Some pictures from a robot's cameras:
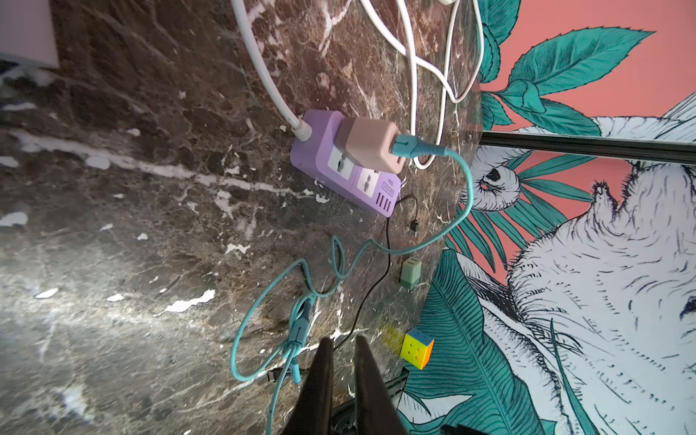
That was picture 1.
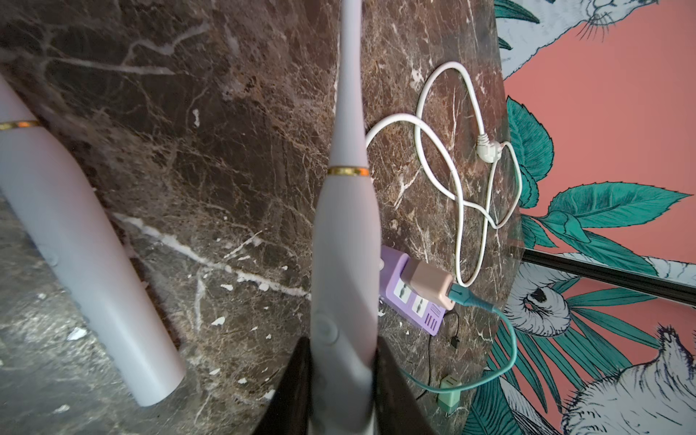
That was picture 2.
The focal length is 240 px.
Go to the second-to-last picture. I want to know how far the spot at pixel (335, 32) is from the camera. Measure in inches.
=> Estimated at 8.4 inches.
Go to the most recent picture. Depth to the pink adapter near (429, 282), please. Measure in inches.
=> Close to 9.2 inches.
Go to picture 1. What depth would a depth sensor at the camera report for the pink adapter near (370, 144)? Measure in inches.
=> Roughly 6.9 inches from the viewpoint.
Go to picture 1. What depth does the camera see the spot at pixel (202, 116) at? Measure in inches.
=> I'd estimate 5.8 inches.
